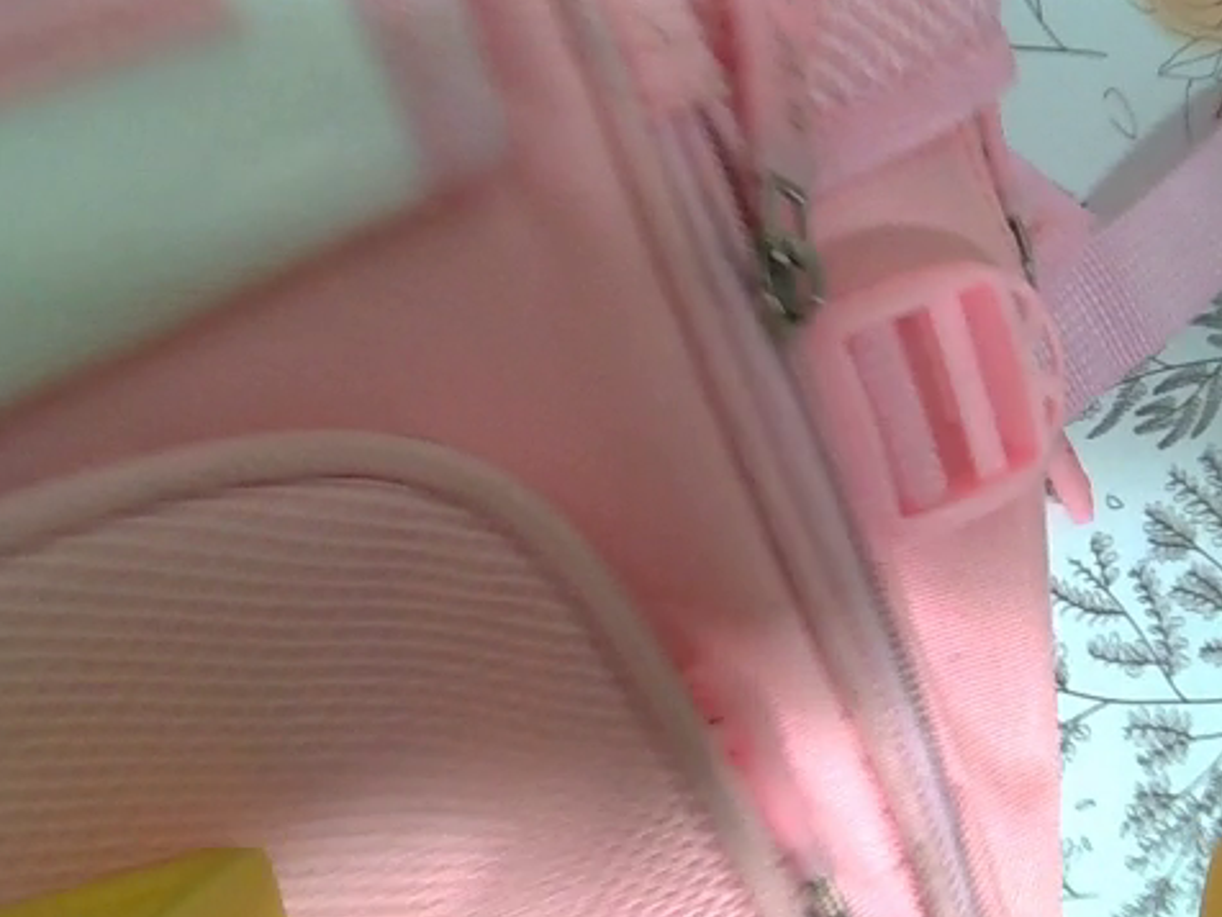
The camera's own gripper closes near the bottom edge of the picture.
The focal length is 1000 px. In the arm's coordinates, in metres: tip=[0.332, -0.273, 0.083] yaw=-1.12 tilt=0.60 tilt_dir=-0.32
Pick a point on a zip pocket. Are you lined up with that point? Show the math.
Zip pocket: pixel (340, 653)
Where the gripper would land, going straight down: (677, 834)
Error right in the image ≈ -0.034 m
Error up in the image ≈ 0.022 m
Image right, in the arm's axes = (cos(yaw), sin(yaw)) = (cos(-1.12), sin(-1.12)) = (0.436, -0.900)
Image up, in the arm's axes = (-sin(yaw), cos(yaw)) = (0.900, 0.436)
Move = error right × image right + error up × image up = -0.034 × (0.436, -0.900) + 0.022 × (0.900, 0.436) = (0.005, 0.040) m
Goal = tip + move = (0.332, -0.273) + (0.005, 0.040) = (0.337, -0.233) m
Length of the move = √(0.005² + 0.040²) = 0.040 m
Lined up (within 0.02 m)? 0.040 ≥ 0.02, so no
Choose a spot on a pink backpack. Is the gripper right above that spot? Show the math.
Pink backpack: pixel (550, 568)
Where the gripper would land, going straight down: (677, 834)
Error right in the image ≈ -0.012 m
Error up in the image ≈ 0.029 m
Image right, in the arm's axes = (cos(yaw), sin(yaw)) = (cos(-1.12), sin(-1.12)) = (0.436, -0.900)
Image up, in the arm's axes = (-sin(yaw), cos(yaw)) = (0.900, 0.436)
Move = error right × image right + error up × image up = -0.012 × (0.436, -0.900) + 0.029 × (0.900, 0.436) = (0.021, 0.023) m
Goal = tip + move = (0.332, -0.273) + (0.021, 0.023) = (0.353, -0.250) m
Length of the move = √(0.021² + 0.023²) = 0.031 m
Lined up (within 0.02 m)? 0.031 ≥ 0.02, so no
